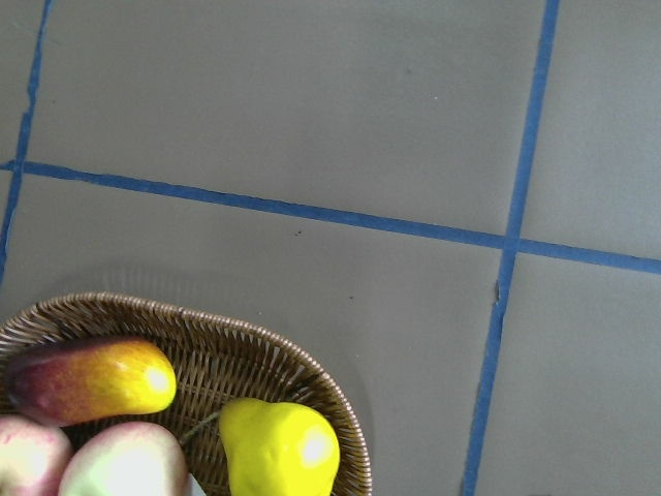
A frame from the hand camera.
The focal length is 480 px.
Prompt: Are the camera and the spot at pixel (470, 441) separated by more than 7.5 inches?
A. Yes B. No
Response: A

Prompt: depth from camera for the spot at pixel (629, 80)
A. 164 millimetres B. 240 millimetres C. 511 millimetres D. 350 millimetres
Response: D

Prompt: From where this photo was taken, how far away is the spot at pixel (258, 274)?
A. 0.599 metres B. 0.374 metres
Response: B

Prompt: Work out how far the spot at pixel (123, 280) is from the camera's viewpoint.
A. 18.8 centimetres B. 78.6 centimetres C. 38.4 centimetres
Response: C

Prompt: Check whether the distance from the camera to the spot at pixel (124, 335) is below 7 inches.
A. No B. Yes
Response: A

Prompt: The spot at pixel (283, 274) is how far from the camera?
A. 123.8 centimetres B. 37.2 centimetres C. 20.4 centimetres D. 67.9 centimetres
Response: B

